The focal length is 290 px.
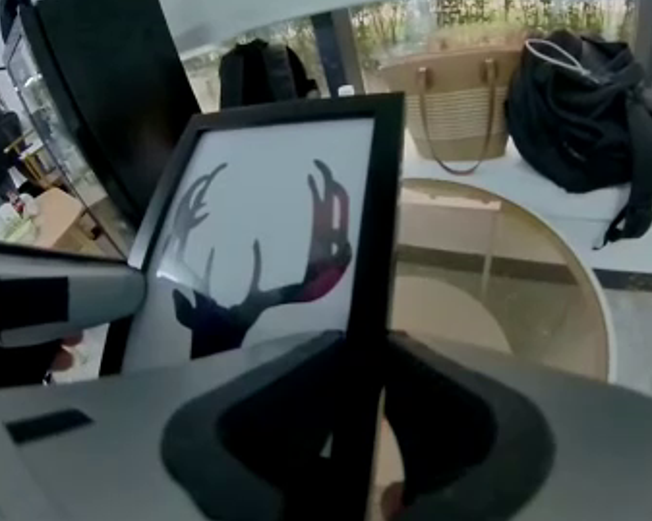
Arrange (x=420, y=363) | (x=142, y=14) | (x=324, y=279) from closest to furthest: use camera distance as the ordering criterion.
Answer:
(x=420, y=363)
(x=324, y=279)
(x=142, y=14)

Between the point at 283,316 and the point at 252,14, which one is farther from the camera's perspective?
the point at 252,14

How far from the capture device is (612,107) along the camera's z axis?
32.1 cm

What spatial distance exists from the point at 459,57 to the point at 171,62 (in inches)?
31.24

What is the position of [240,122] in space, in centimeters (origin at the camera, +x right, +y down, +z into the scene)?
(-5.3, -7.9, 16.0)

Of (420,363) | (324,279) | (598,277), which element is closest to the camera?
(420,363)

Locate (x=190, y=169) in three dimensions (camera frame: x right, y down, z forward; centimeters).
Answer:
(-8.3, -5.1, 16.6)

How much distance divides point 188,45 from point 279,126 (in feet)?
3.669

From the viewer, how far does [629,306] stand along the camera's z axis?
2.028 ft

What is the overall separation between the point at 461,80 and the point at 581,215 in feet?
1.424

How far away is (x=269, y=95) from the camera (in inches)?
32.08

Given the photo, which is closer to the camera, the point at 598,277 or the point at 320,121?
the point at 320,121

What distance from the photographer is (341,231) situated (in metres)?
0.132

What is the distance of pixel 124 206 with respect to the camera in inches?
28.55

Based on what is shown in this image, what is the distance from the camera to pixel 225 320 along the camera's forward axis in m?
0.147

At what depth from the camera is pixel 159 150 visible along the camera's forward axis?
75.3 centimetres

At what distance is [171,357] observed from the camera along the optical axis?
0.155 metres

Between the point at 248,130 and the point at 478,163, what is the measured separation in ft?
2.067

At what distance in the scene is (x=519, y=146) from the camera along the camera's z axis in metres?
0.502

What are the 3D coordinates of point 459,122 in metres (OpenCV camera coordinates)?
(0.302, -0.303, 0.566)

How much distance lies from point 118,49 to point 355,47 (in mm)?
687

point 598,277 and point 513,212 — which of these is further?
point 598,277

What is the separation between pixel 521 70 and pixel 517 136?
5.63 inches
